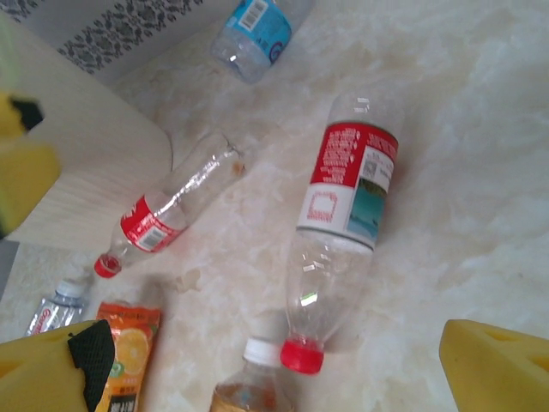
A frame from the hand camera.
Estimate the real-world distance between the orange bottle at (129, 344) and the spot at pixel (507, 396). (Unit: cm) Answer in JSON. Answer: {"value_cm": 35.2}
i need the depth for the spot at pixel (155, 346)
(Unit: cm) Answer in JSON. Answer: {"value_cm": 38.3}
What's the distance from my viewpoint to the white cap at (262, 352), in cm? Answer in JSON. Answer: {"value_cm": 25.9}
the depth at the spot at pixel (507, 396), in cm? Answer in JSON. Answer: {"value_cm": 6.9}
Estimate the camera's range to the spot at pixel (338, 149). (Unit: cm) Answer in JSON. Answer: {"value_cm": 25.9}
